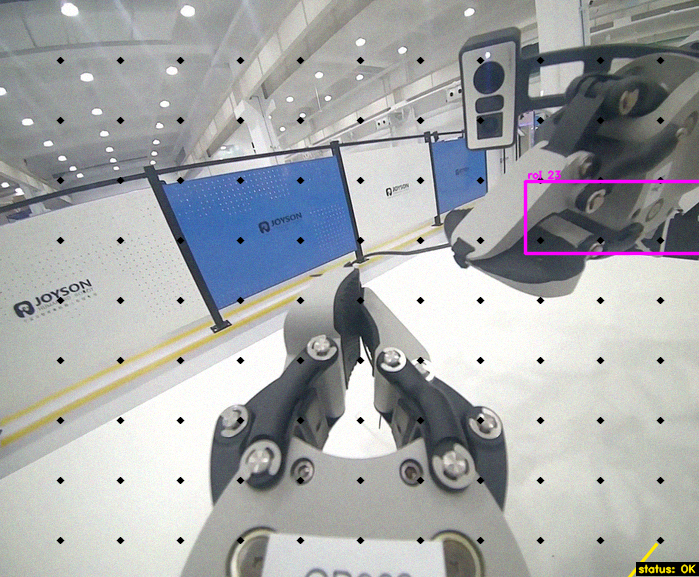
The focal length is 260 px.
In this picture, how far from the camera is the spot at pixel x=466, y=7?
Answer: 13.3 ft
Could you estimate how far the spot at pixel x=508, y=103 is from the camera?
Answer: 0.5 ft
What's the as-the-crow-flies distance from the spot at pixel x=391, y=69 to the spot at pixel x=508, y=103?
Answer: 21.1 ft
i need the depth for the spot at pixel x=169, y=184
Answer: 5.2 ft
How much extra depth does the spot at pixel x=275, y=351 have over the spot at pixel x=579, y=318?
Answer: 0.3 ft
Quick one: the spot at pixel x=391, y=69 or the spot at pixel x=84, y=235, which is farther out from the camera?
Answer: The spot at pixel x=391, y=69
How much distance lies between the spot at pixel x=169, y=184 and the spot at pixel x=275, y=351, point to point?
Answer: 5.8 ft
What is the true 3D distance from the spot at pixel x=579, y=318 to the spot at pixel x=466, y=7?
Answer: 20.8 ft
